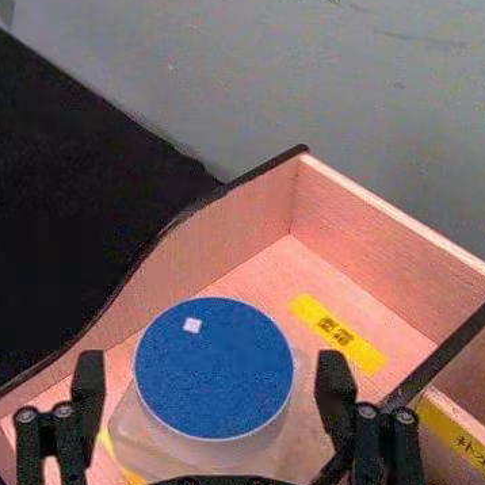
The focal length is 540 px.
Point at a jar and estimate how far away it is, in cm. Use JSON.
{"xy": [212, 367], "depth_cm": 17.0}
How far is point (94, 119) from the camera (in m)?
0.540
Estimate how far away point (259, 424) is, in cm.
15.5
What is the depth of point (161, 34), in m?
0.443
